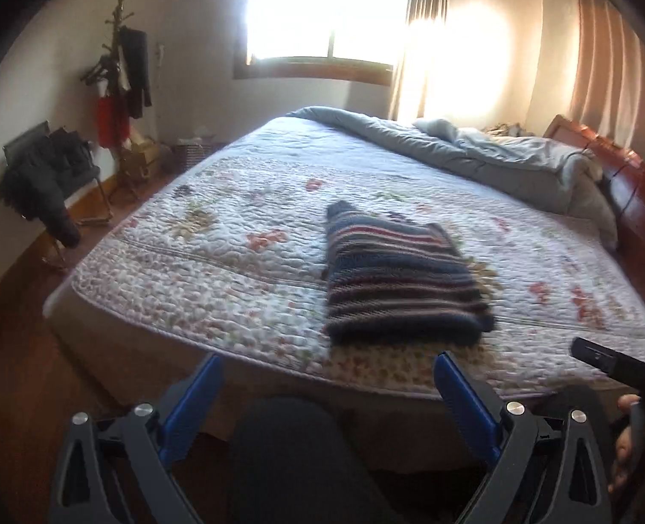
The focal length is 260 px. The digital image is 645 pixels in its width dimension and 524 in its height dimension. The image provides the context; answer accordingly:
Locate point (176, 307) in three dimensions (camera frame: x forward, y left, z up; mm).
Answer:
(340, 216, -65)

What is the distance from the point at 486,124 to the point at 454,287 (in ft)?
7.516

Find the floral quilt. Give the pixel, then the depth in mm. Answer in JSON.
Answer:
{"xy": [227, 262], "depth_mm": 431}

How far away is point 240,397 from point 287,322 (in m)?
0.126

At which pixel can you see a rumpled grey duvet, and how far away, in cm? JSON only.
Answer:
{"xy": [478, 155], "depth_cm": 97.6}

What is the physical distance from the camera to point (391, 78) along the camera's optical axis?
1748 mm

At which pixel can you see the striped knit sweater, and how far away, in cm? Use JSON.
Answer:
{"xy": [397, 283], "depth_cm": 34.3}

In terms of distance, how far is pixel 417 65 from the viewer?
1500mm

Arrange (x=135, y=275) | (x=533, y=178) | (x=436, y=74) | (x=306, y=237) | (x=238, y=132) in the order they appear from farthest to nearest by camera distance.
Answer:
1. (x=238, y=132)
2. (x=436, y=74)
3. (x=533, y=178)
4. (x=306, y=237)
5. (x=135, y=275)

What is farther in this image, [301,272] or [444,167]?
[444,167]

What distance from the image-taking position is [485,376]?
298mm

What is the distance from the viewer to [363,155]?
1.112 metres

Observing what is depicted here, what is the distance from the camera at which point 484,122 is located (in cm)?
176.3

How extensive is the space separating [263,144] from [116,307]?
98.2cm

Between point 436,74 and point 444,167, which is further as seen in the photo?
point 436,74

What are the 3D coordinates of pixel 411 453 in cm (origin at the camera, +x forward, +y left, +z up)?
(31.4, -14.0, -30.0)

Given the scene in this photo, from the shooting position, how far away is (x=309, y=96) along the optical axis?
193.2cm

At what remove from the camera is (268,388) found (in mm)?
298

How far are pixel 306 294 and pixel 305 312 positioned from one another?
0.128 ft

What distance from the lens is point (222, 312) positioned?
347mm
